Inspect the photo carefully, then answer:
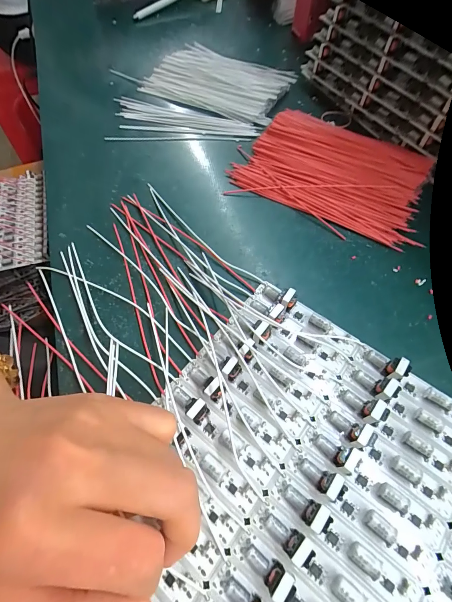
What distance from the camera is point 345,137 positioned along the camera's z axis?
0.287m

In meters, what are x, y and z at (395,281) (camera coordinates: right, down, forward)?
(0.122, -0.014, 0.218)

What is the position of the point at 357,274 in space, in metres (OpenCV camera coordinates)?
(0.096, -0.019, 0.222)

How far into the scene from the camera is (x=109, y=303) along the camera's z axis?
210mm

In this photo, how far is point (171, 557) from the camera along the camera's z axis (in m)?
0.122

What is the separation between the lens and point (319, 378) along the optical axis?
18.2cm

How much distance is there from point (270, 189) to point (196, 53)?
9.71 inches

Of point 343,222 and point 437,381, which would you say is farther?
point 343,222

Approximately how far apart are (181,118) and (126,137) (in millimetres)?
64

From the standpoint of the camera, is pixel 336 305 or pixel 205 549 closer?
pixel 205 549

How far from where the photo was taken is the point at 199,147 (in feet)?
0.982

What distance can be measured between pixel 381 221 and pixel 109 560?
0.260m

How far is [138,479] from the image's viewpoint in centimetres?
10.8

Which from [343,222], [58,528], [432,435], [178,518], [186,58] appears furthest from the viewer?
[186,58]

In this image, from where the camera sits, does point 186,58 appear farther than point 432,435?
Yes

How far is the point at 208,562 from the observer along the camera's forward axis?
140 mm

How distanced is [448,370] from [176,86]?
384 mm

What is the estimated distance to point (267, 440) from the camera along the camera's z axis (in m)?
0.165

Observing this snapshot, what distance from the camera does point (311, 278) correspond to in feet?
0.727

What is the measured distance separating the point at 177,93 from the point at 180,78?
0.075ft

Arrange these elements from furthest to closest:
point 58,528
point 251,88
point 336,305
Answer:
point 251,88
point 336,305
point 58,528

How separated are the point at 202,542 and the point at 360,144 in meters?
0.321

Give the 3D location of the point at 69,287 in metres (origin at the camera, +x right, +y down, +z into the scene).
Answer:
(-0.110, -0.009, 0.215)
